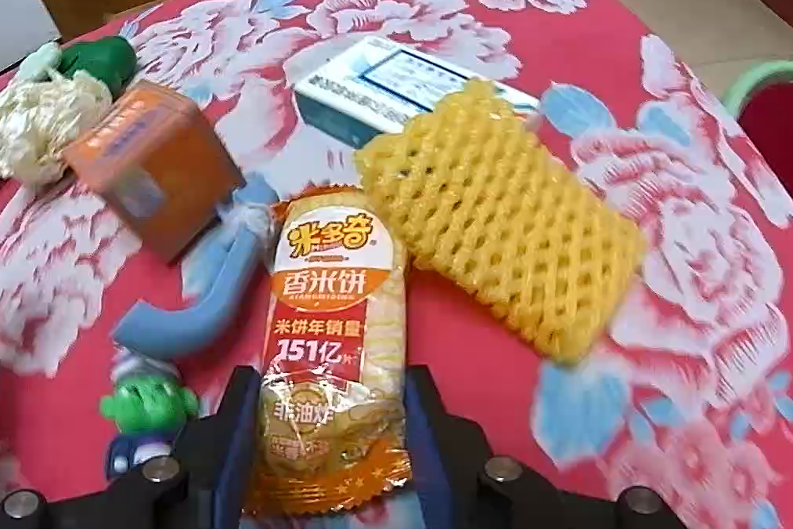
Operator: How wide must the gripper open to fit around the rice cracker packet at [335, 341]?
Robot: 35 millimeters
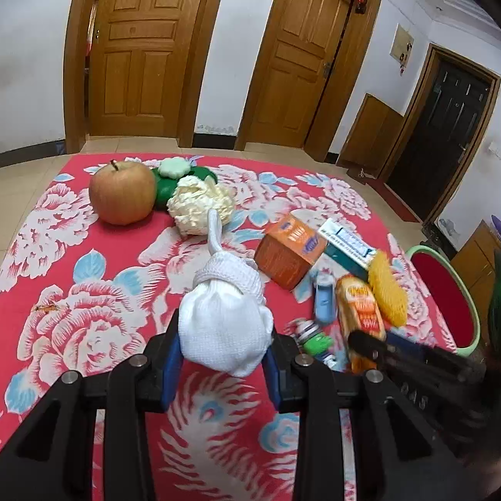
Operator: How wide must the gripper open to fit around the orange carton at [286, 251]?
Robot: 48 millimeters
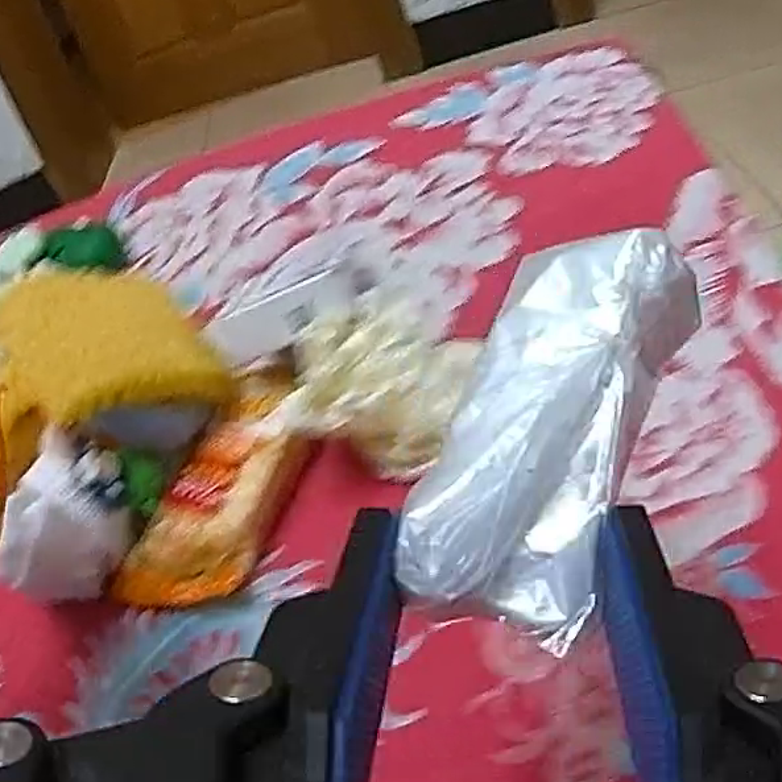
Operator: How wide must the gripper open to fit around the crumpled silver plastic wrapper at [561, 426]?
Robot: 28 millimeters
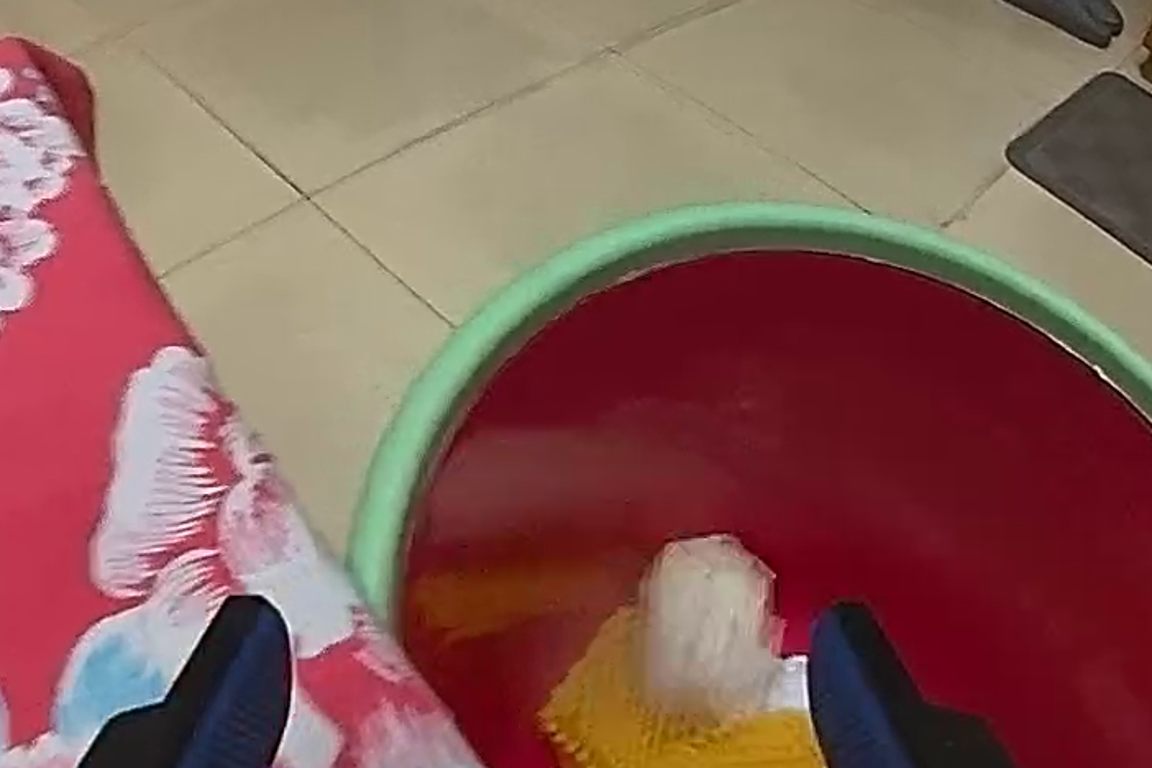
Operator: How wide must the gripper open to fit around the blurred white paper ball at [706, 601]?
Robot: 56 millimeters
